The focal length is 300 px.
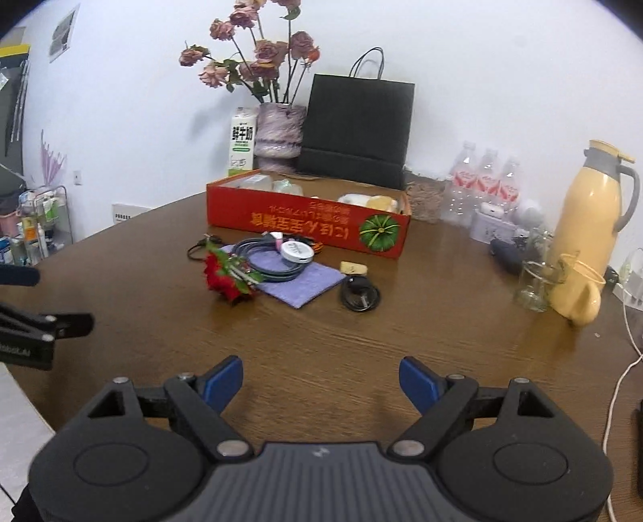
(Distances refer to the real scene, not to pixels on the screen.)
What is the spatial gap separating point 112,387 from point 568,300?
0.51m

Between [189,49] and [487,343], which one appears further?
[189,49]

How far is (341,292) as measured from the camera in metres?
0.32

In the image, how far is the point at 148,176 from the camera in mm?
992

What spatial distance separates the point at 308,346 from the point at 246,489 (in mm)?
206

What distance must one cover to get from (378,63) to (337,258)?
1.945ft

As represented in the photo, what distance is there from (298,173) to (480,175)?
17.96 inches

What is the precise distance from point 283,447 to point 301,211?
403mm

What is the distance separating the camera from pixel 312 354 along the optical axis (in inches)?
9.51

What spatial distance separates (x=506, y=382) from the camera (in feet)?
0.75

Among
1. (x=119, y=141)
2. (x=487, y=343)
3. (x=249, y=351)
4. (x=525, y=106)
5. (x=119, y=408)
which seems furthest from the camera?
(x=119, y=141)

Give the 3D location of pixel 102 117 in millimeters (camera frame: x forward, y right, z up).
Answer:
(933, -1024, 800)

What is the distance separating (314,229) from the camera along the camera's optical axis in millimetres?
440

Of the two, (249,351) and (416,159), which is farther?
(416,159)

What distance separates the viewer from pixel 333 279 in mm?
346

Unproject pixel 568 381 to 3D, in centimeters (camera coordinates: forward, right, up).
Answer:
(22.8, 26.4, -9.9)

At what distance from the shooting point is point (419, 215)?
669 millimetres

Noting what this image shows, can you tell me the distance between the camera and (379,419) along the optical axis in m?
0.19

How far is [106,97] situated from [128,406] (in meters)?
1.53

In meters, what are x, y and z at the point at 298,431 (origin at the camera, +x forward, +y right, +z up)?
(0.176, -0.015, -0.091)

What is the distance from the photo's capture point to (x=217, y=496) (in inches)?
1.60

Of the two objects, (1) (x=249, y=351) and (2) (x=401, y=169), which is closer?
(1) (x=249, y=351)

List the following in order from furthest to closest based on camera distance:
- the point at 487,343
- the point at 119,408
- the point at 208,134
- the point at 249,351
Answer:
1. the point at 208,134
2. the point at 487,343
3. the point at 249,351
4. the point at 119,408
